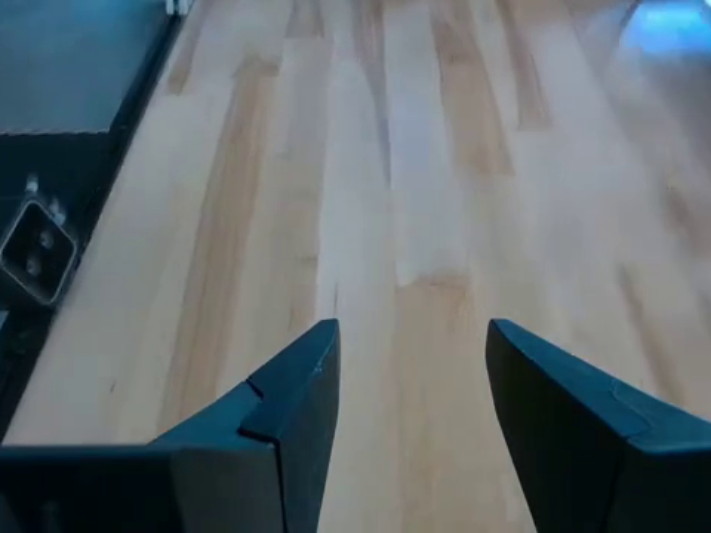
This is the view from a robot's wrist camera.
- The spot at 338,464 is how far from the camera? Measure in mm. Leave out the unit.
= 219
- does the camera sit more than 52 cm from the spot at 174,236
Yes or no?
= no
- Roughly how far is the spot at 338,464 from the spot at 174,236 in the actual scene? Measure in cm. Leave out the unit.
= 17.0
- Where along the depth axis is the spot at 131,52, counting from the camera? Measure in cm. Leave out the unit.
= 42.8
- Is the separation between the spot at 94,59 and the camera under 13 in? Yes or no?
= no
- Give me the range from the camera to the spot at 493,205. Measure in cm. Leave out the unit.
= 31.3
